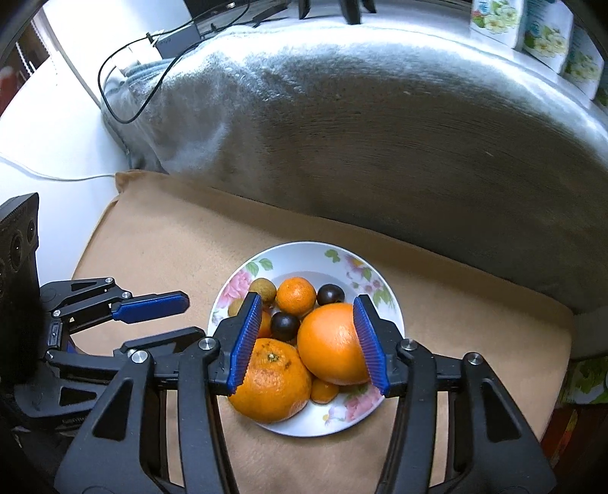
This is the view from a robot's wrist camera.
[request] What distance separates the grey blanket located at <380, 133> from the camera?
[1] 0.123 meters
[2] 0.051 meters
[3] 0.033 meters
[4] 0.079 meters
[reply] [1]
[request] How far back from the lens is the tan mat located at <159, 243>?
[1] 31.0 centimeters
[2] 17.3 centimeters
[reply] [1]
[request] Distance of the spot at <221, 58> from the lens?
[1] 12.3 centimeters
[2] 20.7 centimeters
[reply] [1]
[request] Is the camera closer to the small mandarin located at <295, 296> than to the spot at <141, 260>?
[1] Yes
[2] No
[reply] [1]
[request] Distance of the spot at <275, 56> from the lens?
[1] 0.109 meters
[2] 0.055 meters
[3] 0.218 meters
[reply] [1]
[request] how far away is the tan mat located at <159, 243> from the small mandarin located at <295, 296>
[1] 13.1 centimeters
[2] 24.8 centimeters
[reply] [2]
